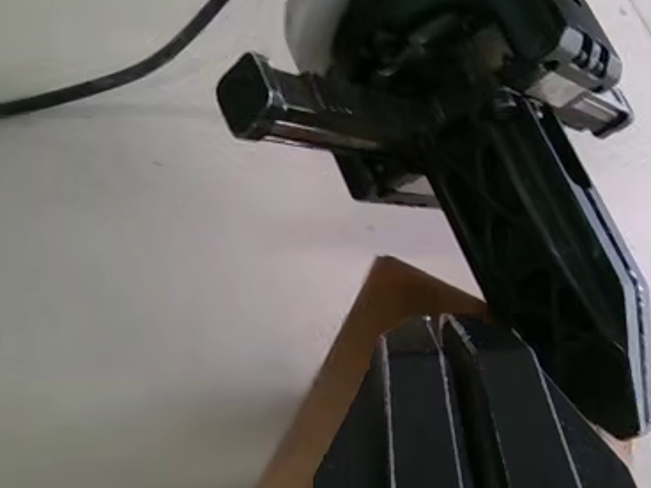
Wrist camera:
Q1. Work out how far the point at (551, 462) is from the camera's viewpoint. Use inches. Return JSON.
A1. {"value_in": 2.4}

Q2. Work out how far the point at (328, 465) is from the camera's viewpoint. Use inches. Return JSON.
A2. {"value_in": 2.5}

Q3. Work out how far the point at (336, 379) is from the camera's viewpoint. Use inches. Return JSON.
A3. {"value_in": 5.3}

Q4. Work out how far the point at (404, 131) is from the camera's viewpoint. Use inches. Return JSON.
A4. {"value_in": 5.6}

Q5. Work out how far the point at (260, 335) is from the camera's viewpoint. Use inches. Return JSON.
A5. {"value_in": 7.8}

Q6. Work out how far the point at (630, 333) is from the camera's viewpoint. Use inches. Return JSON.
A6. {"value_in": 4.8}

